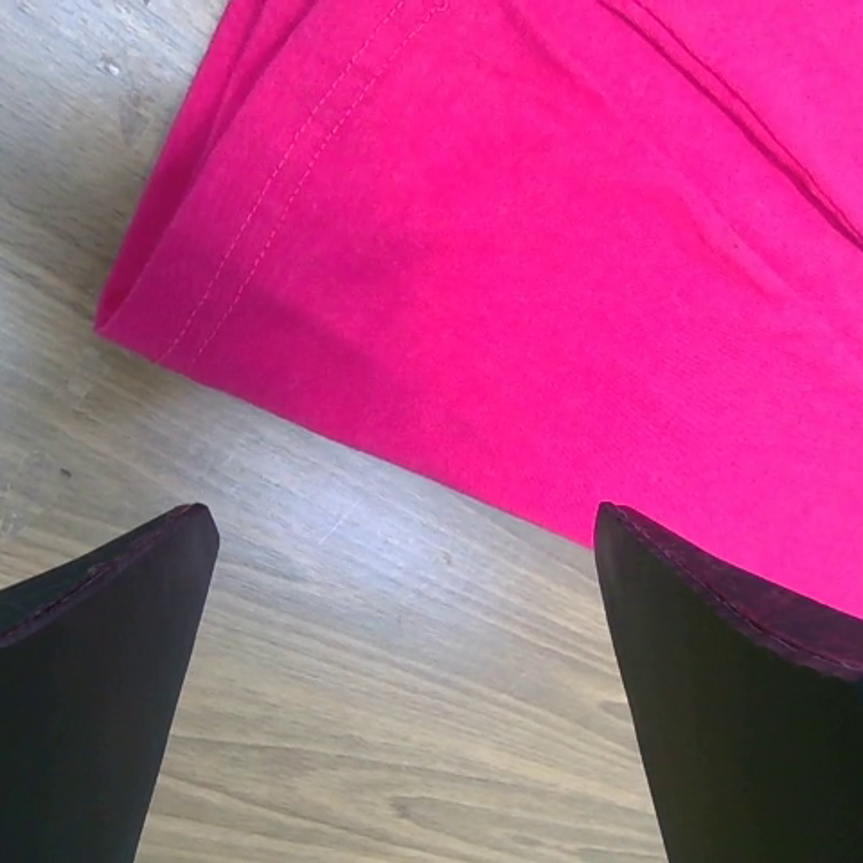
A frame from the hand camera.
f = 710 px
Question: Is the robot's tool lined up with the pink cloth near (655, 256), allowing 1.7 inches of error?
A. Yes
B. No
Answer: B

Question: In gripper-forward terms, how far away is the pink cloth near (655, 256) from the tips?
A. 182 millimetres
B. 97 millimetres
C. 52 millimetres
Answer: B

